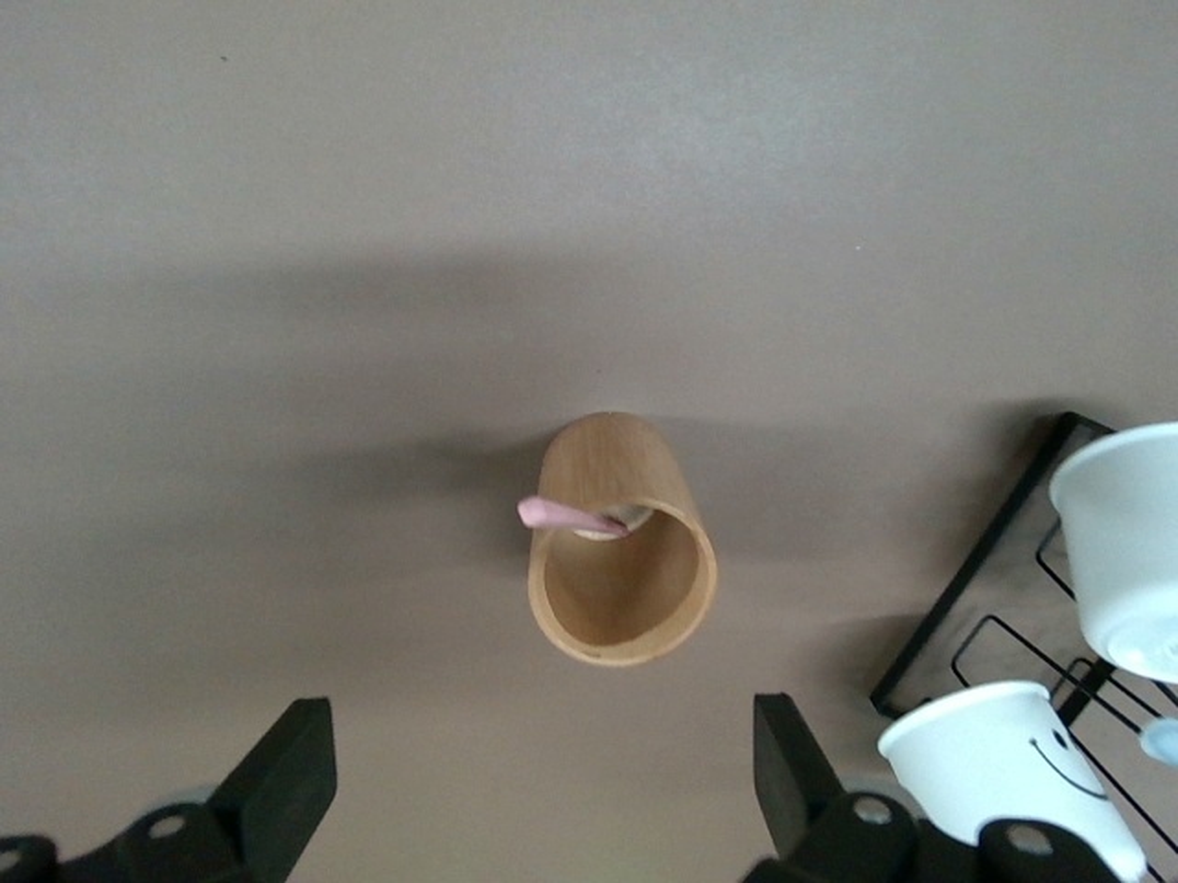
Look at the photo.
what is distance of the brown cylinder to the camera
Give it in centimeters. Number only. 38.7
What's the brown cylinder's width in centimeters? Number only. 8.0
